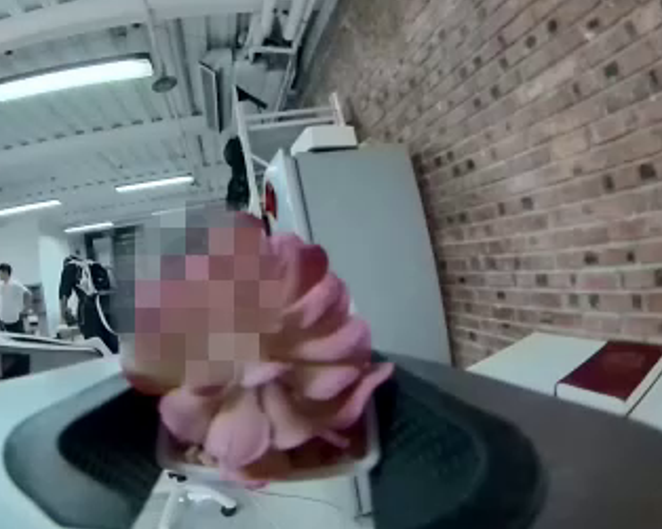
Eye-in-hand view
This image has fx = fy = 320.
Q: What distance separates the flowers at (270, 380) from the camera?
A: Approximately 7.4 centimeters.
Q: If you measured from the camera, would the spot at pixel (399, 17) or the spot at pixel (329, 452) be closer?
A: The spot at pixel (329, 452).
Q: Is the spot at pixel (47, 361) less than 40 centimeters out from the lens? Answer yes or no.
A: Yes.
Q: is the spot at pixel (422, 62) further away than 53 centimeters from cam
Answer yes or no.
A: Yes.
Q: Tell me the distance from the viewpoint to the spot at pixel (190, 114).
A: Approximately 307.5 centimeters.
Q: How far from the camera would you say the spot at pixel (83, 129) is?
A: Approximately 267.4 centimeters.
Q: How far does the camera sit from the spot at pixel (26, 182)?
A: Approximately 299.5 centimeters.
